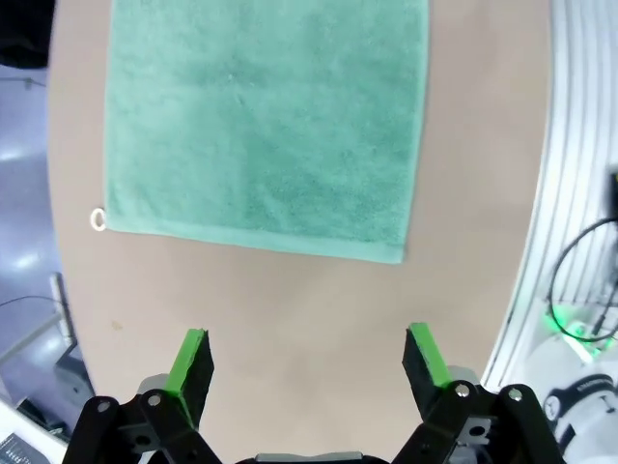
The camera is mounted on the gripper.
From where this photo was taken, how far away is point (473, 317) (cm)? 34.8cm
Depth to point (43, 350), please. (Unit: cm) 190.1cm
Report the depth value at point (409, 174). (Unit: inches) 12.4in
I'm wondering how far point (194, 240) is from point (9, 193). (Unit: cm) 205.3cm
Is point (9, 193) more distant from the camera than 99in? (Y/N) N
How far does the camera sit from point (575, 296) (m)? 0.450m
